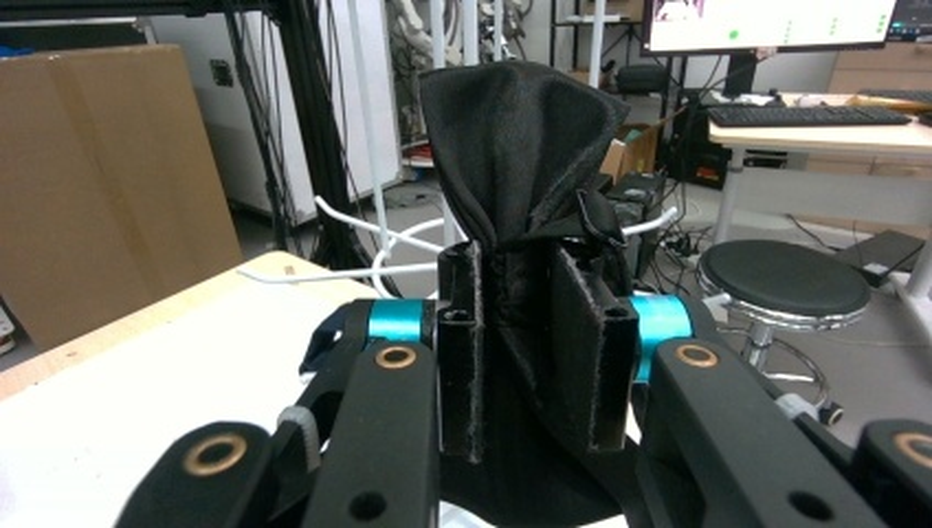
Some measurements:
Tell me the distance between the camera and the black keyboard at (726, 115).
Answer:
Roughly 49 inches.
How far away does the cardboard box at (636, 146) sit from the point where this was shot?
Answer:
Roughly 95 inches.
